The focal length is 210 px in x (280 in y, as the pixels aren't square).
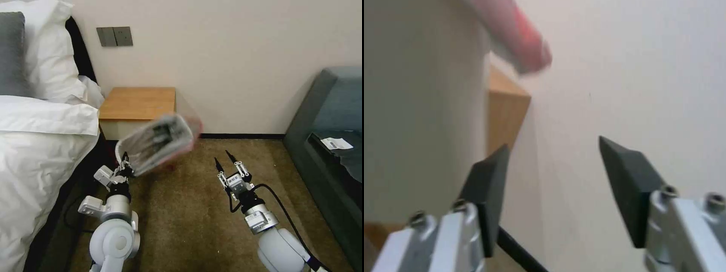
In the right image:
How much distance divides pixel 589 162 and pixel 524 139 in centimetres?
23.7

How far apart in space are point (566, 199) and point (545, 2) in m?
0.516

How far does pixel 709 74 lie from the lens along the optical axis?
0.633 meters

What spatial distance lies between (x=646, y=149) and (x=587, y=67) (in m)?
0.278

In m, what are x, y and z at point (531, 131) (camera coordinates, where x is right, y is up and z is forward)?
(-0.049, 0.012, 0.751)

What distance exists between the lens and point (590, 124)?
27.93 inches

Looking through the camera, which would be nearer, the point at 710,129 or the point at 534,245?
the point at 710,129

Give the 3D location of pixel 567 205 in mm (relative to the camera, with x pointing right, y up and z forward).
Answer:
(78, -184, 745)

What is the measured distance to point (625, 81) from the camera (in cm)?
68.0

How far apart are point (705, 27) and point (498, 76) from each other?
63.1 cm

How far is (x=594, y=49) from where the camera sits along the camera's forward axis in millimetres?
690

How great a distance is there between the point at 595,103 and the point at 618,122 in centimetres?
8.8

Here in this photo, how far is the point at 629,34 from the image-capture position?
2.189 ft

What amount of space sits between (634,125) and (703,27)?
28.7 cm

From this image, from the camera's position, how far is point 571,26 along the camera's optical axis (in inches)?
27.51

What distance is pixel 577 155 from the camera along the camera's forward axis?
2.380 feet

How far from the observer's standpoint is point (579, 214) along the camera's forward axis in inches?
29.11

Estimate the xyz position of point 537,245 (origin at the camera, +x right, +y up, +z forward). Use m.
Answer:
(-0.027, -0.307, 0.779)

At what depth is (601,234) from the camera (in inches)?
28.71
